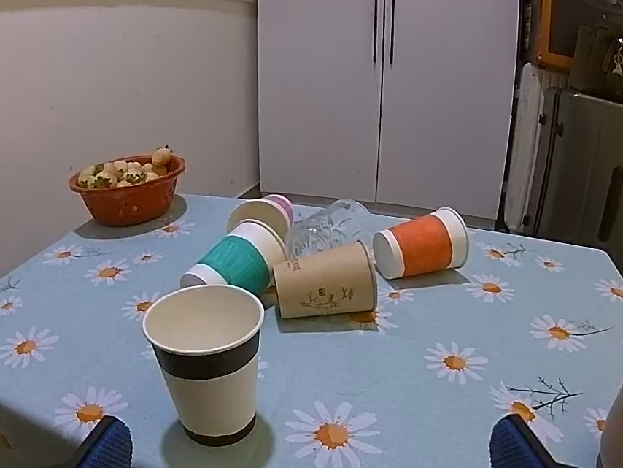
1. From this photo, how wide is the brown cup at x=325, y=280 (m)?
0.060 meters
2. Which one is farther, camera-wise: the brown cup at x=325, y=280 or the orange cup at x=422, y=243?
the orange cup
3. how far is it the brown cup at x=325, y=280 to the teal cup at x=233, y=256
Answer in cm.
8.9 centimeters
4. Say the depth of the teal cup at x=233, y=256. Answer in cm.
41.1 centimeters
